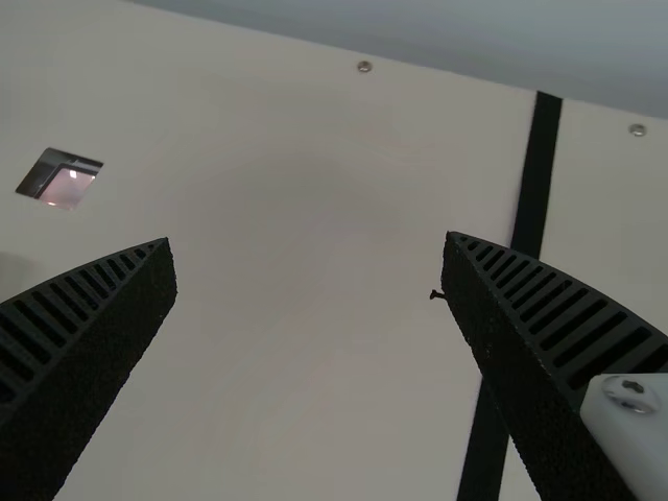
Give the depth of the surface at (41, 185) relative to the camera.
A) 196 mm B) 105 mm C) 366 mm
C
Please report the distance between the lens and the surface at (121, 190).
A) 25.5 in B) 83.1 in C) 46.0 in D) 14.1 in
D
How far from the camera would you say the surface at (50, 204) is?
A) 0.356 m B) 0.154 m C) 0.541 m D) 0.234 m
A
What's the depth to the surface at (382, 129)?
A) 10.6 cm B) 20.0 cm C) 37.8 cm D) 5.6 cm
C
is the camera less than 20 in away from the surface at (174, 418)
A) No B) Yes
B
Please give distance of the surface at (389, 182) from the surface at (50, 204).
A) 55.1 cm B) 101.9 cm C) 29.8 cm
C
